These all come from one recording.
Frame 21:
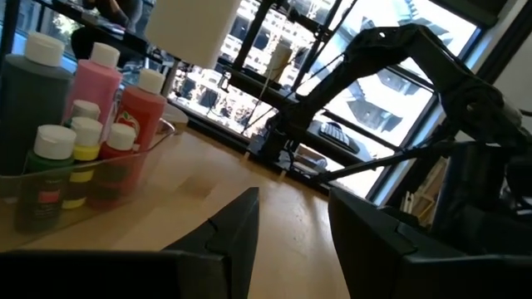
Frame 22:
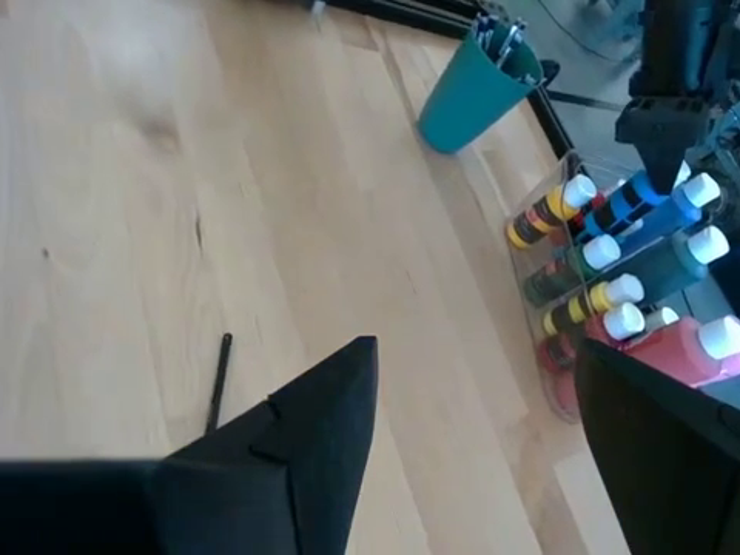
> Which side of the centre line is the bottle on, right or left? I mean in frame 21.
left
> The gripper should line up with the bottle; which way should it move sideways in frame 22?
right
